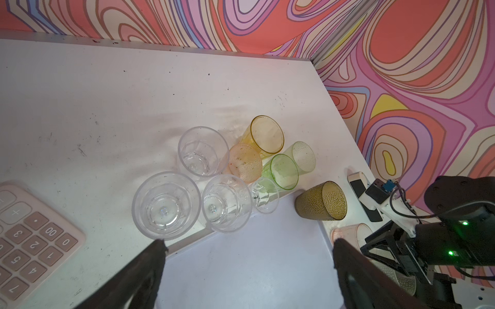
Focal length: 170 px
Input: The amber tumbler at (322, 203), relative to the gripper: left side or right side? Reply in plain English.
Output: Relative to the gripper, the amber tumbler at (322, 203) is on the right.
Input: How far away from the viewer does the amber tumbler at (322, 203) sit? No need to be exact. Reply in plain English.
Output: The amber tumbler at (322, 203) is at a depth of 35 centimetres.
